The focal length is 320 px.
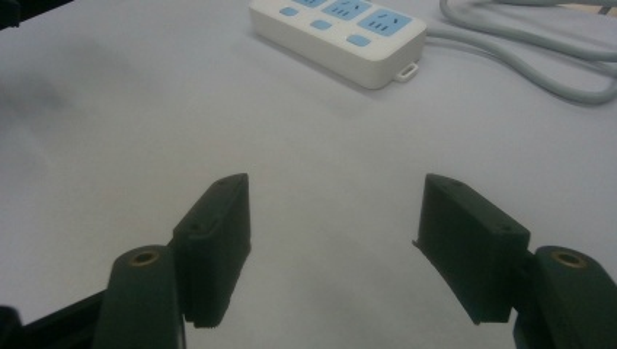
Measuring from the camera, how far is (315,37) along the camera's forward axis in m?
0.264

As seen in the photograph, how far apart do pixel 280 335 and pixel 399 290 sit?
0.065m

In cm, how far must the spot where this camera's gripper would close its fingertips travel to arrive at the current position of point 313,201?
8.9

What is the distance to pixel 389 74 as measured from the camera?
0.250 meters

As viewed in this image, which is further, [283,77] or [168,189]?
[283,77]

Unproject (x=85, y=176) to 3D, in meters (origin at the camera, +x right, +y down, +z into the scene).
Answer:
(-0.166, 0.002, 0.234)

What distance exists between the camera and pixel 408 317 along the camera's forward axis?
0.508ft

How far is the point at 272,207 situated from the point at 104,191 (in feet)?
0.410

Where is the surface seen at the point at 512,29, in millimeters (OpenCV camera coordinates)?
(181, -128, 277)

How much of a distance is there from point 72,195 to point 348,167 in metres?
0.197

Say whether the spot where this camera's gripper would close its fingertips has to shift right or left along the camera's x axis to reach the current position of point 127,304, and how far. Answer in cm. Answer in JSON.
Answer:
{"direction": "left", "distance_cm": 4.0}

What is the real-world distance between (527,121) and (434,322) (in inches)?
6.28

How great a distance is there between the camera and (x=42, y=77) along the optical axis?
1.057ft

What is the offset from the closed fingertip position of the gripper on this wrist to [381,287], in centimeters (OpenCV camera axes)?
(3.0, 5.2, 5.2)

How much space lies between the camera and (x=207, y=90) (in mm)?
280

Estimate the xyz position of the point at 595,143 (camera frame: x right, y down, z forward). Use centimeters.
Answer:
(18.8, -2.0, 20.5)

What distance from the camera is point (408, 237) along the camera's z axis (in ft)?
0.589

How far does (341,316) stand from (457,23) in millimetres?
285

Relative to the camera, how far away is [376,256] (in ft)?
0.574

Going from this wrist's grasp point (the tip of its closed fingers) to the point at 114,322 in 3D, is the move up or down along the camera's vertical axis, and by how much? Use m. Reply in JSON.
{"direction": "down", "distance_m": 0.017}

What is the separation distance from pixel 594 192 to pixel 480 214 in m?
0.167

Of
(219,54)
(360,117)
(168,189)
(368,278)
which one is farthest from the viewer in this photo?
(219,54)

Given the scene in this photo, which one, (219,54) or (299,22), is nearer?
(299,22)

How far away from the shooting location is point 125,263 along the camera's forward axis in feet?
0.207

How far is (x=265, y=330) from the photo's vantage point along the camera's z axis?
0.158m

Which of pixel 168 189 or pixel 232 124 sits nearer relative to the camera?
pixel 168 189

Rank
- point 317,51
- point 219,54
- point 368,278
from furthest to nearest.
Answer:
point 219,54, point 317,51, point 368,278
